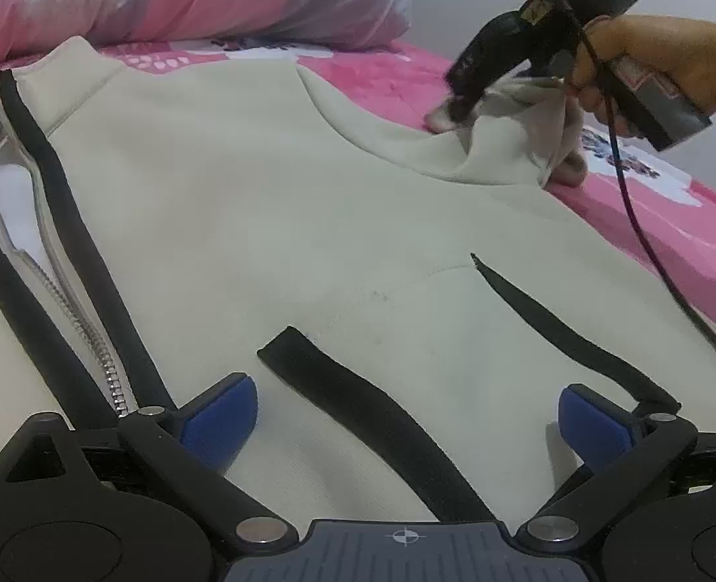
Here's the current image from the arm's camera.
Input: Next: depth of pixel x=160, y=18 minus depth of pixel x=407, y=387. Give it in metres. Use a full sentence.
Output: The depth gap between pixel x=407, y=387 and the farther pixel x=160, y=18 is 0.276 m.
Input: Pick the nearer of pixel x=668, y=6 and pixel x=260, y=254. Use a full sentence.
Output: From the camera's viewpoint, the closer of pixel x=668, y=6 and pixel x=260, y=254 is pixel x=260, y=254.
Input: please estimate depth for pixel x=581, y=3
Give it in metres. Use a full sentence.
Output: Pixel x=581, y=3 appears at a camera distance of 0.248 m.
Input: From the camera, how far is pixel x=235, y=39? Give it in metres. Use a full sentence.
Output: The distance between the lens and pixel x=235, y=39 is 0.535 m.
